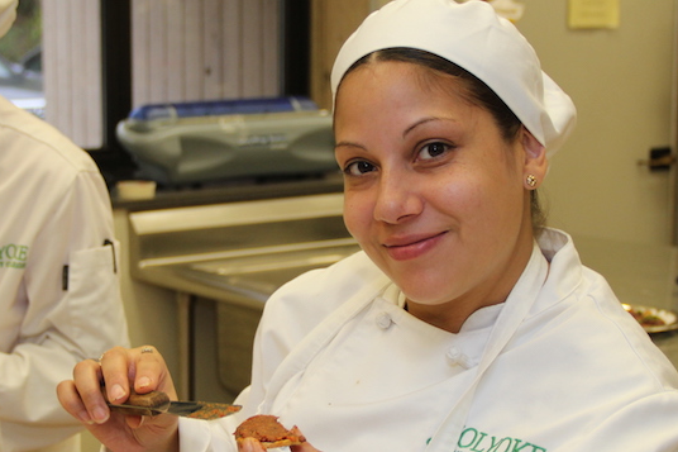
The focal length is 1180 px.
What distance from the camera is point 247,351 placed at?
10.9 ft

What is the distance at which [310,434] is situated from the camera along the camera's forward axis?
55.1 inches

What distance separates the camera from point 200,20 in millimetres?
3989

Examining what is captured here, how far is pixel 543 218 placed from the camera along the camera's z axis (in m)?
1.47

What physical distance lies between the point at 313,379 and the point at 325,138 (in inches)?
90.6

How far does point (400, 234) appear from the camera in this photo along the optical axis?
1262mm

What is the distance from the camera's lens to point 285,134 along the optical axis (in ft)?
11.9

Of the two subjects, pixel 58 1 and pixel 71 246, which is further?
pixel 58 1

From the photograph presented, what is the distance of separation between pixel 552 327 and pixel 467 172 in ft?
0.65

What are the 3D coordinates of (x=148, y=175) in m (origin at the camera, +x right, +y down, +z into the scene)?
(-0.57, -0.15, 3.54)

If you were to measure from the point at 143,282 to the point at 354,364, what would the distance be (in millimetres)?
2119

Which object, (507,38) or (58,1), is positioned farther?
(58,1)

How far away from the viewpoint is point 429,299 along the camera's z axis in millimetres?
1278

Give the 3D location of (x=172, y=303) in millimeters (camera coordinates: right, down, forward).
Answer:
(-498, 231, 3530)

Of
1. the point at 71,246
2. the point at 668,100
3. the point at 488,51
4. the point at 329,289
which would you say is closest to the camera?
the point at 488,51

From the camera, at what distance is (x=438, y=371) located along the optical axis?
136 cm

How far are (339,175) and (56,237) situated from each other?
6.10ft

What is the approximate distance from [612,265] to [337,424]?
6.94 feet

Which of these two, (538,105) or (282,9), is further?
(282,9)

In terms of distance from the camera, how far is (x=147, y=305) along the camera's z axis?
3.50 m

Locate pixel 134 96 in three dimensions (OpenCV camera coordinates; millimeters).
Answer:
(-672, -423, 3896)

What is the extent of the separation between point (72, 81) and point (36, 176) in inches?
70.0

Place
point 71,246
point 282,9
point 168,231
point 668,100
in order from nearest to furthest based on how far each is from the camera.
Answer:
point 71,246
point 168,231
point 282,9
point 668,100
